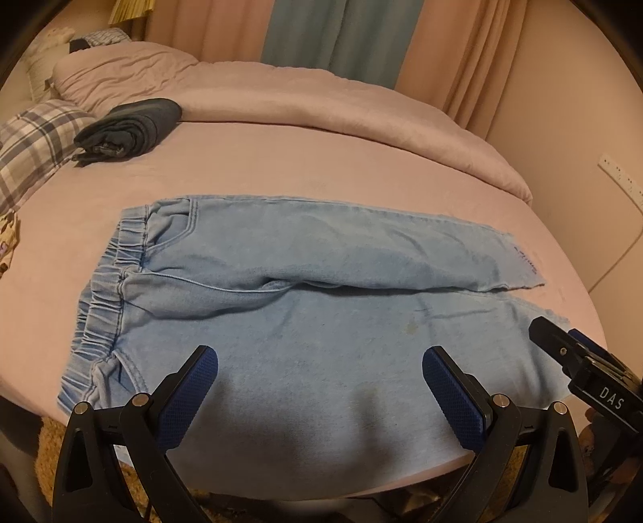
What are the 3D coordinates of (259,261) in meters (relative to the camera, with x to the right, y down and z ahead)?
(-0.056, -0.007, 0.222)

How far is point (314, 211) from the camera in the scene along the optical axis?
0.286m

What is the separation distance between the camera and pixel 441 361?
8.9 centimetres

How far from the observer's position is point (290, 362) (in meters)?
0.174

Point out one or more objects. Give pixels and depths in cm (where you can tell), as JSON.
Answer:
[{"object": "folded dark garment", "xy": [129, 131]}, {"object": "bunched pink duvet", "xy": [322, 101], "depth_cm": 52.4}, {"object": "plaid pillow", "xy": [32, 141]}]

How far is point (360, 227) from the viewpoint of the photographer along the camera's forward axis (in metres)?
0.282

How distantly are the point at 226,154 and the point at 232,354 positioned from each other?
375 millimetres

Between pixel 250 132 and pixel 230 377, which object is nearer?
pixel 230 377

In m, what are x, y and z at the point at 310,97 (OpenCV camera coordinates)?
(-0.023, -0.449, 0.524)

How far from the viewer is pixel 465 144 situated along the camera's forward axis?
613 mm

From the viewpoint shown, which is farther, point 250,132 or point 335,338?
point 250,132

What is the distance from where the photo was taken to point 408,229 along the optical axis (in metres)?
0.283

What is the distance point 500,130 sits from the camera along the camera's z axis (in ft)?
2.912

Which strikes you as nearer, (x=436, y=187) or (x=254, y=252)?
(x=254, y=252)

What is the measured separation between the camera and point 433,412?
0.531 ft

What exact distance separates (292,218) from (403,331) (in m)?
0.169

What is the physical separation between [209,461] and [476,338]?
270 millimetres

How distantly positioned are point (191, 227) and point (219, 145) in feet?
0.932
